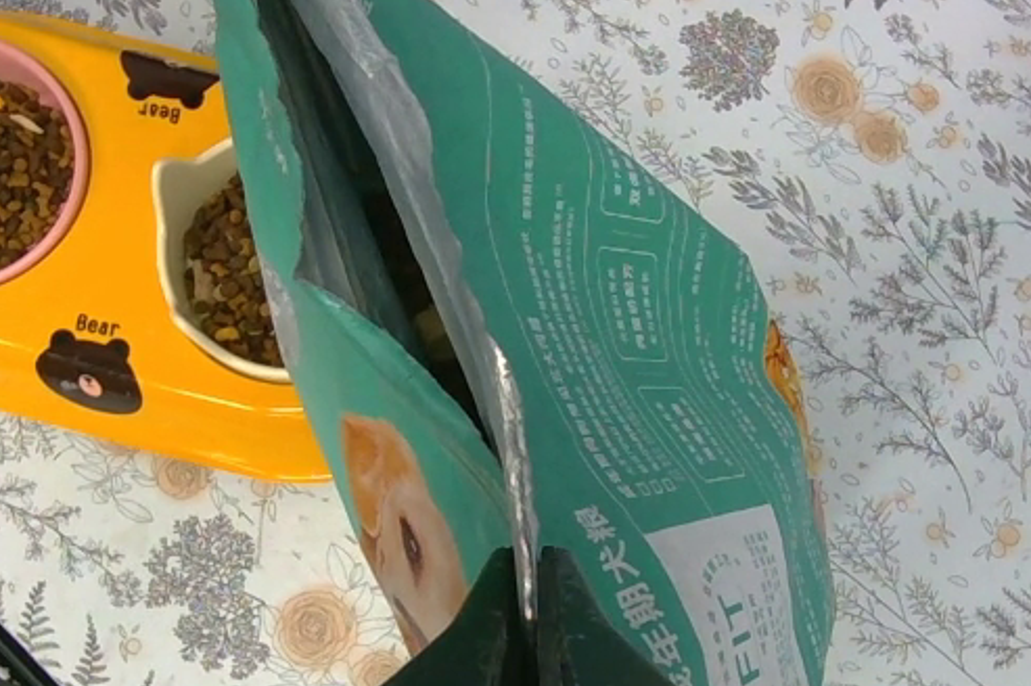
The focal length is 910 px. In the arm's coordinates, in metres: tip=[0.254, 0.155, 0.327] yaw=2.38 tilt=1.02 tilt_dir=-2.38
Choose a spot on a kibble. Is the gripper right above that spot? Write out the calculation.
Kibble: at (231, 308)
Where the gripper would land: (495, 580)
Gap right in the picture ≈ -0.128 m
Gap up in the picture ≈ 0.132 m
Picture right, in the arm's axes = (cos(yaw), sin(yaw)) = (cos(2.38), sin(2.38)) = (-0.724, 0.690)
Picture up, in the arm's axes = (-sin(yaw), cos(yaw)) = (-0.690, -0.724)
Move = gap right × picture right + gap up × picture up = -0.128 × (-0.724, 0.690) + 0.132 × (-0.690, -0.724) = (0.002, -0.184) m
Target = tip + move = (0.254, 0.155) + (0.002, -0.184) = (0.256, -0.029) m
Length of the move = √(0.002² + (-0.184)²) = 0.184 m
Lined up (within 0.02 m)? 0.184 ≥ 0.02, so no
